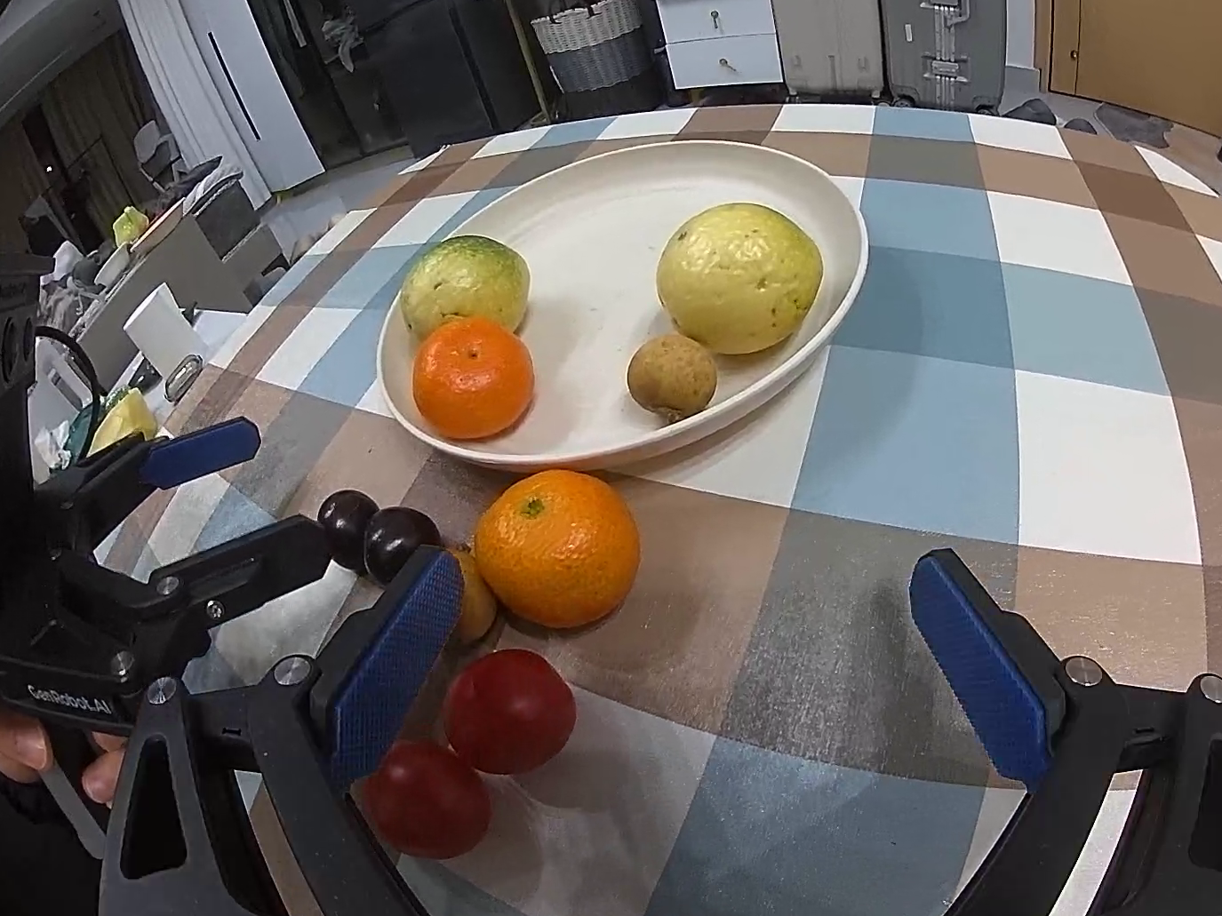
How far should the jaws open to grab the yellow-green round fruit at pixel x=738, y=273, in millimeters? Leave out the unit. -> 46
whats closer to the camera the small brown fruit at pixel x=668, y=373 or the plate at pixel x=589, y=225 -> small brown fruit
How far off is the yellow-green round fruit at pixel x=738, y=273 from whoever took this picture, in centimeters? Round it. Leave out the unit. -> 15
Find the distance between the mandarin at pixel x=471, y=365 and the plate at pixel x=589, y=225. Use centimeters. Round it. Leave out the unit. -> 13
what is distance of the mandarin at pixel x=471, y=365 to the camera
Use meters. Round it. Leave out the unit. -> 0.16
